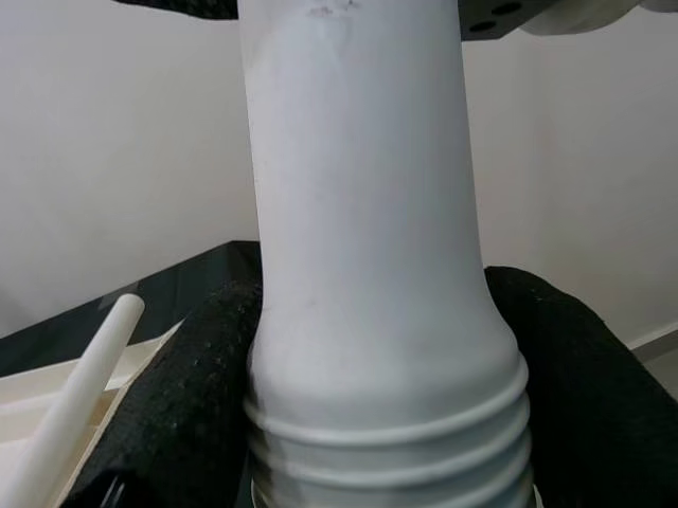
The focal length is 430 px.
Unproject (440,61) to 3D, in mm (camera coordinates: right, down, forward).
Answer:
(15, -29, 65)

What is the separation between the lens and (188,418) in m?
0.059

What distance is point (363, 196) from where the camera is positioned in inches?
2.41

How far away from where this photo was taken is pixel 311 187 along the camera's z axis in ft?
0.208

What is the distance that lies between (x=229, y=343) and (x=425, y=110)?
0.047 meters

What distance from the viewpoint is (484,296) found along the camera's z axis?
0.067 meters

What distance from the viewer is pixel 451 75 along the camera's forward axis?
0.067 metres

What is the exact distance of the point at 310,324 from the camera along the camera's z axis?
0.208 feet

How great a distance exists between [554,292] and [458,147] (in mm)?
33

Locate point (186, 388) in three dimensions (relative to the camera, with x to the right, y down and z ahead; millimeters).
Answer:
(-22, 19, 61)

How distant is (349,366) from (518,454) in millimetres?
28

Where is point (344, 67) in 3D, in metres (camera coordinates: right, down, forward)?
(0.000, -0.026, 0.061)

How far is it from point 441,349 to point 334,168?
0.030m

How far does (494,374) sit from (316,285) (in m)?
0.028

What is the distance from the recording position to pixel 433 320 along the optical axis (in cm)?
6.2

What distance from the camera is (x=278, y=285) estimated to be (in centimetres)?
6.8

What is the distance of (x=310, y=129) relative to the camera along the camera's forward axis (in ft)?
0.206
